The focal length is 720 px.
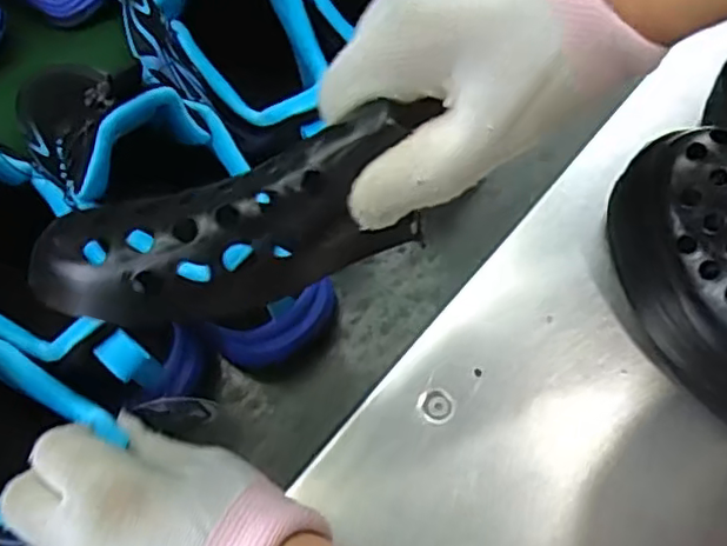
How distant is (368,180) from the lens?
0.765 feet

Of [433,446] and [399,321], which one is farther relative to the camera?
[399,321]

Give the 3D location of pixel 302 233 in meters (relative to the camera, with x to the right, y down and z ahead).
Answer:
(-0.021, -0.013, 0.247)

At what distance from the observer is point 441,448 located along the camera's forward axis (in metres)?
0.39

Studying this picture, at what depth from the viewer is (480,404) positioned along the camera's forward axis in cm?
39.4

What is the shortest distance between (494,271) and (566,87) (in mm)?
208

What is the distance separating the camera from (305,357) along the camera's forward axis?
17.14 inches

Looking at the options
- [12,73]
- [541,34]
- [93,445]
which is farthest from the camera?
[12,73]

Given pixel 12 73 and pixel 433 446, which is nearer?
pixel 433 446

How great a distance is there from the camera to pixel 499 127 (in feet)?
0.74

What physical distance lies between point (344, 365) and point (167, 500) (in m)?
0.18

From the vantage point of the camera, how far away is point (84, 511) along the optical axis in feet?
0.85

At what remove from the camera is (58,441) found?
0.935 feet

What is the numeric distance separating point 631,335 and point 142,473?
0.883 ft

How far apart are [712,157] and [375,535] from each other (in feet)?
0.84

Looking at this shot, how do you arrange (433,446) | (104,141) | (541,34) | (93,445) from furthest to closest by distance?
(433,446) > (104,141) > (93,445) > (541,34)

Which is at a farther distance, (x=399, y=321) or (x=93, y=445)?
(x=399, y=321)

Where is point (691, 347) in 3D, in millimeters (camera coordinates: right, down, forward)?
(169, 38, 372)

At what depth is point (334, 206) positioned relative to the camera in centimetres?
24.2

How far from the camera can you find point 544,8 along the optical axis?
0.21m

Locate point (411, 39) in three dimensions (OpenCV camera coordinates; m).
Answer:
(0.015, -0.071, 0.220)

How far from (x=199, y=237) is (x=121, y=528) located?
0.354 feet
